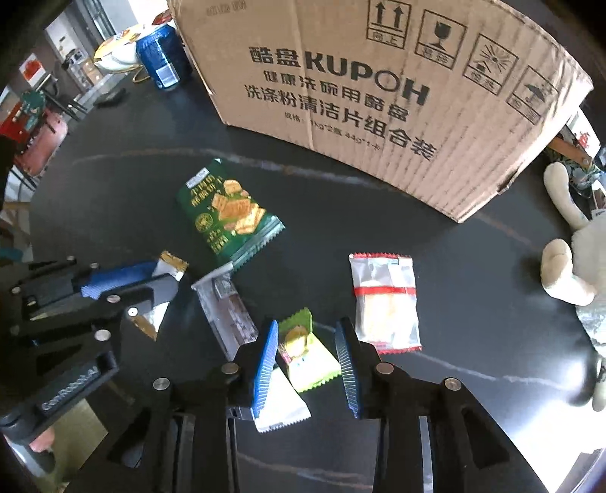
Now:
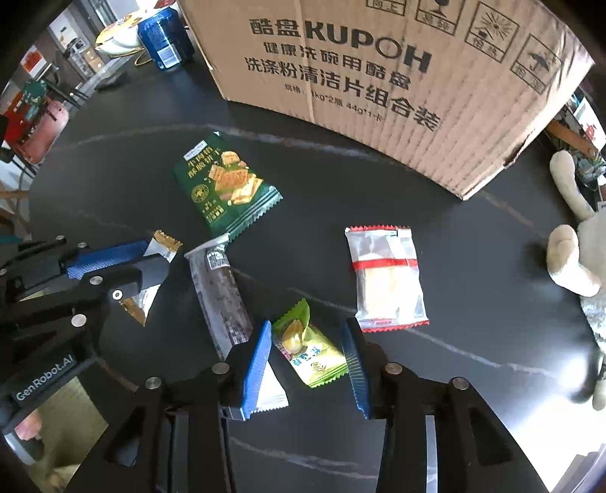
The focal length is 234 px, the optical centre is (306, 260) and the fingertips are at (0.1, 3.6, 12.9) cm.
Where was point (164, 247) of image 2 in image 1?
[172, 267]
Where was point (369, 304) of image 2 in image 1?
[366, 328]
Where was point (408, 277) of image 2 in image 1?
[406, 304]
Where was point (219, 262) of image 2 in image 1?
[227, 290]
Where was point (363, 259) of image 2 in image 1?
[364, 285]
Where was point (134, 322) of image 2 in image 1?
[145, 337]
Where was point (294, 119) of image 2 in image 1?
[294, 145]
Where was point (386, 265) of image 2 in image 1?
[385, 292]
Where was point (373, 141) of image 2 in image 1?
[371, 169]
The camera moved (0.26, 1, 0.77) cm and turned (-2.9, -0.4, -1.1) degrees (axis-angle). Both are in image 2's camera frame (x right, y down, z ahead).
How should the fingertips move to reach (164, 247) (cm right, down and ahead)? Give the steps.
Same point in image 1: (172, 267)
Lens distortion: too large to triangulate
Estimated depth: about 12.4 cm
Right of the camera: about -8.7 cm
Down from the camera: about -0.8 cm
Offset = (right, down, depth) - fingertips = (-8.7, -0.8, 12.4) - (0.1, 3.6, 12.9) = (-8.8, -4.4, -0.5) cm
If I closed now, would that point be between the fingertips? no
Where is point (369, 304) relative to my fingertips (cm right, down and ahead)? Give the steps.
Same point in image 1: (366, 328)
Lens distortion: too large to triangulate
Estimated depth: about 12.4 cm
Right of the camera = (x - centre x) * depth / focal length = (369 - 306) * 12.4 / 234 = 3.3 cm
Down from the camera = (y - centre y) * depth / focal length = (304 - 260) * 12.4 / 234 = 2.3 cm
Offset = (right, down, depth) - fingertips = (3.3, 2.3, 12.4) - (0.1, 3.6, 12.9) = (3.2, -1.3, -0.5) cm
If I closed now, would that point be between the fingertips? maybe
